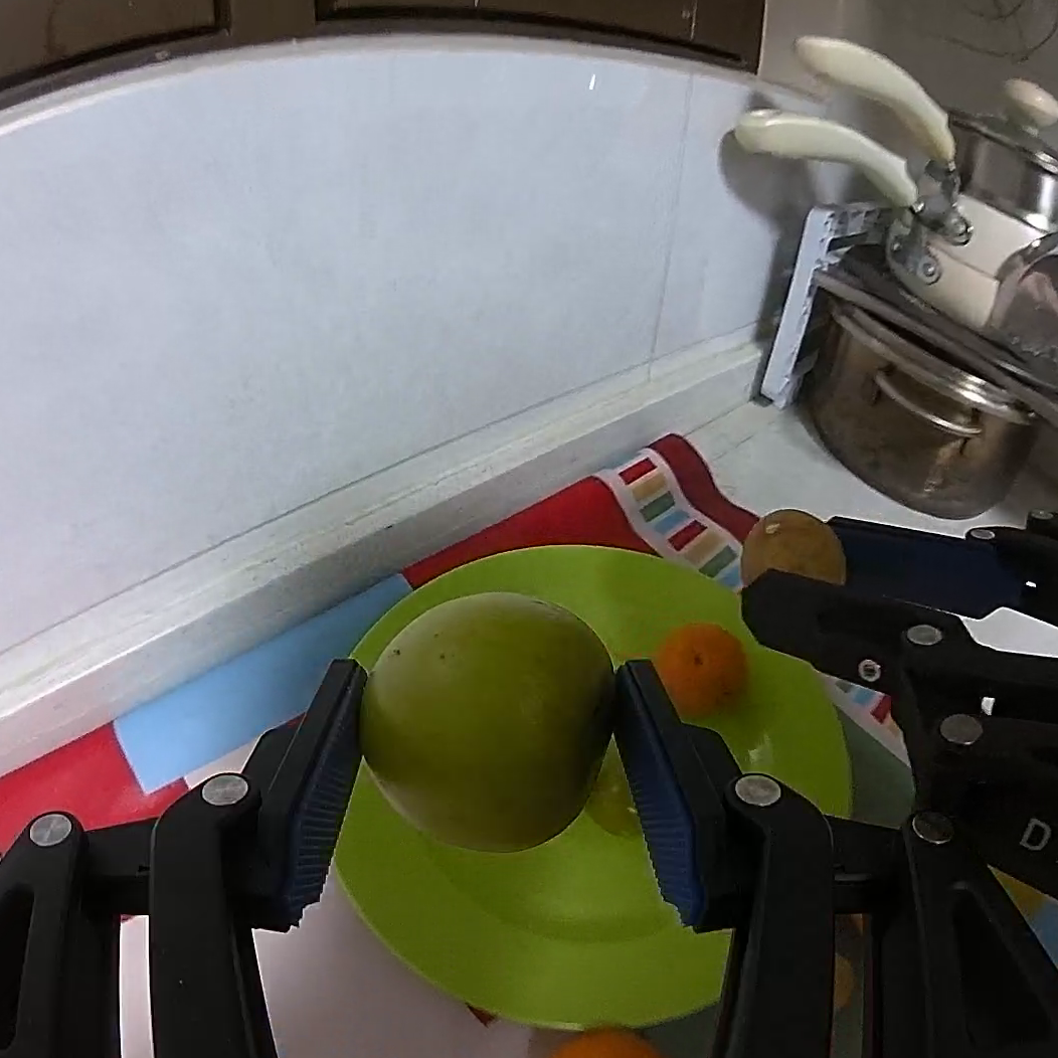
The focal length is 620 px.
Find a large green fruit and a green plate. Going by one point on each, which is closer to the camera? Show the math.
Large green fruit: at (488, 696), depth ≈ 9.3 cm
Green plate: at (560, 932), depth ≈ 18.3 cm
Comparison: 9.3 < 18.3
Closer: large green fruit
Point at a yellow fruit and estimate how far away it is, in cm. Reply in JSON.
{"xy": [789, 542], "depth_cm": 13.7}
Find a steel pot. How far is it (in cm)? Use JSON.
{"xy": [929, 433], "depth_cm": 33.1}
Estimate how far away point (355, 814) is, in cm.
20.8
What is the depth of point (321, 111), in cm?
17.0
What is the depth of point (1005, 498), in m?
0.388
